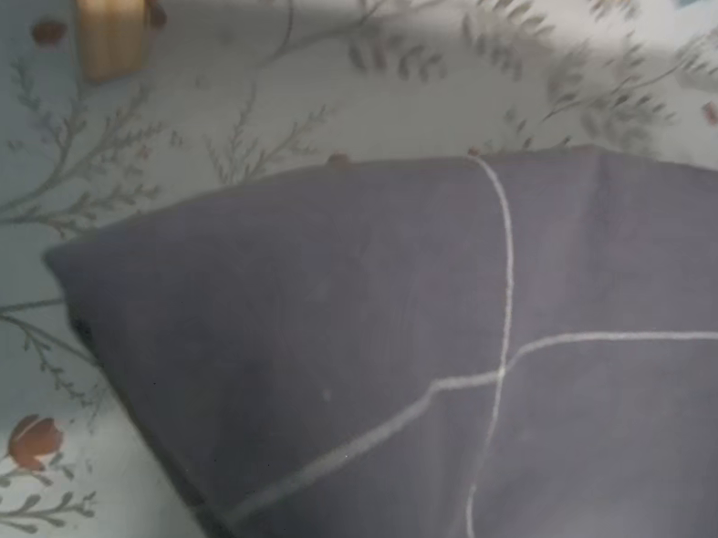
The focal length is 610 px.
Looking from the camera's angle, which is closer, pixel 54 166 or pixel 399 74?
pixel 54 166

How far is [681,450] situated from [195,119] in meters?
0.15

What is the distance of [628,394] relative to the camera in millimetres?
147

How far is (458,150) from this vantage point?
0.644ft

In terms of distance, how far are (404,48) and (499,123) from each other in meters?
0.04

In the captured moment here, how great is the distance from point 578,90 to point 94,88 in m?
0.16

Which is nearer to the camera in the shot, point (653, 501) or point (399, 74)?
point (653, 501)

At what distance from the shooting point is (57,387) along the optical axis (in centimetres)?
15.5

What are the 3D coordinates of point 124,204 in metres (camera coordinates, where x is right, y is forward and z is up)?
(-0.061, 0.163, 0.016)

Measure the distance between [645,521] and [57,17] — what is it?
0.622 ft

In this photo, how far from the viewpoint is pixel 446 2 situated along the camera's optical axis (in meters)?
0.20

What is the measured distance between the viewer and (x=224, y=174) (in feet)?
0.56

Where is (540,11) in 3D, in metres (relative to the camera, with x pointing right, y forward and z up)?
(0.065, 0.210, 0.086)

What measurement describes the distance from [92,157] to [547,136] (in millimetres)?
143

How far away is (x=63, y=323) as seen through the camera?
15.6 centimetres

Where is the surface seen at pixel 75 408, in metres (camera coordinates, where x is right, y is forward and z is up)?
(-0.069, 0.156, -0.032)

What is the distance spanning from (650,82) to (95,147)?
19.5cm

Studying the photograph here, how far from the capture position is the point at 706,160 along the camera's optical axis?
0.762 ft

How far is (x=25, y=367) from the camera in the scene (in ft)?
0.50

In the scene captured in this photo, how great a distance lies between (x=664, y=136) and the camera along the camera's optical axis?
226 millimetres
